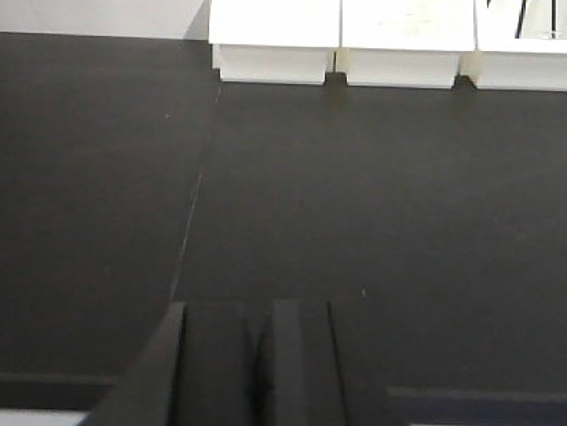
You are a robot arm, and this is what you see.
What is the depth value of point (377, 79)?
83.7cm
How much distance separates the camera from point (548, 419)?
37.5cm
Please compute the straight-line distance between point (341, 407) and point (552, 330).
37.0cm
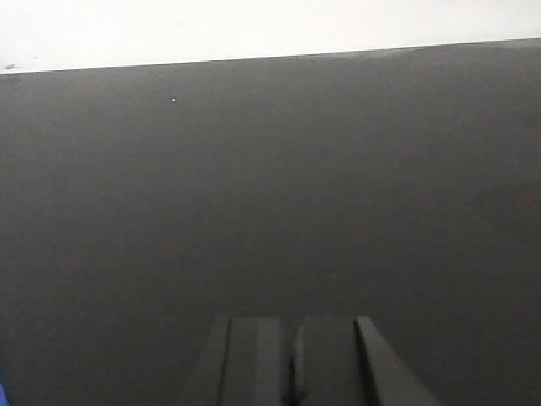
What is the depth value of point (117, 241)?
45.2cm
How much distance separates the camera from point (445, 235)?
43.0cm
Please compute the straight-line distance between point (117, 241) and point (393, 306).
20.6cm
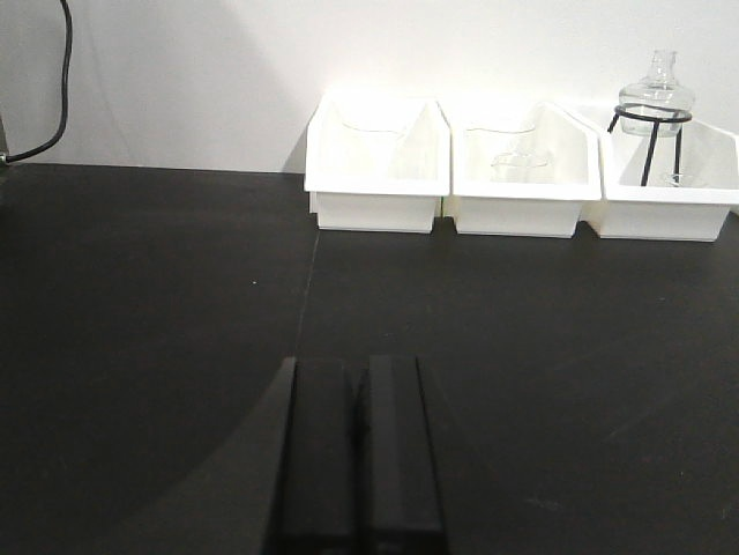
What is the depth value of point (116, 112)?
80.6cm
How much distance separates the camera from point (316, 326)?
46.4cm
Please compute the straight-line distance between point (116, 112) and point (659, 434).
75.6cm
